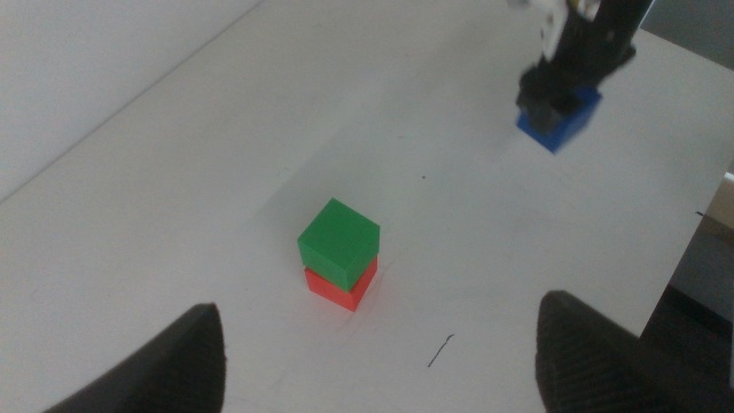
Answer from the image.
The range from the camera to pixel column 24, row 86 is 20 inches.
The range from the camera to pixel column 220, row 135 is 25 inches.
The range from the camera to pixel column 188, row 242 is 22 inches.
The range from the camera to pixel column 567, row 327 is 4 inches.
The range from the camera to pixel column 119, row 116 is 25 inches.
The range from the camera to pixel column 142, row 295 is 21 inches.
